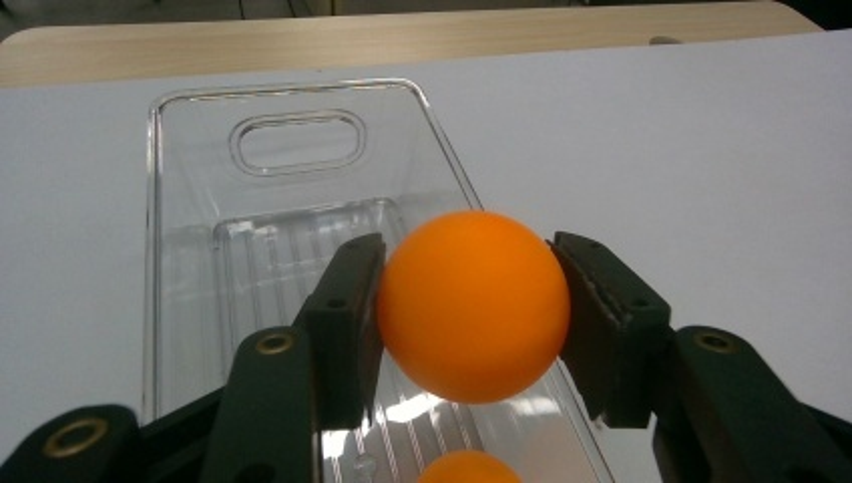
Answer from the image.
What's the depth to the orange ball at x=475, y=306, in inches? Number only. 2.7
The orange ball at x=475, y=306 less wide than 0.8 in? No.
